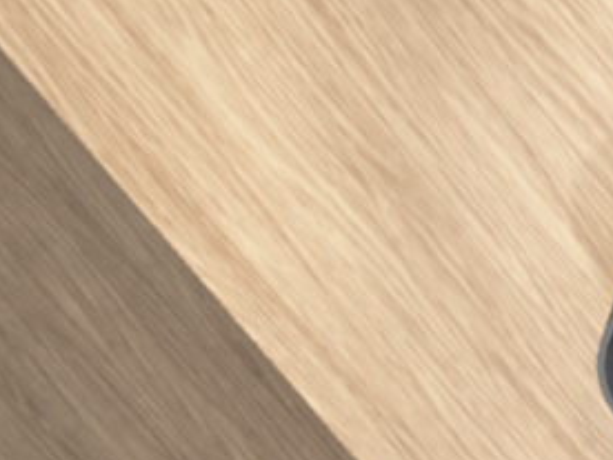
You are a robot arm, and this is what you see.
The estimated depth of the surface at <392, 27> from the camera is 16.1in.
In camera coordinates, the surface at <134, 416> has a depth of 54.9in.
From the look of it, the surface at <434, 390> is 17.2in from the camera.
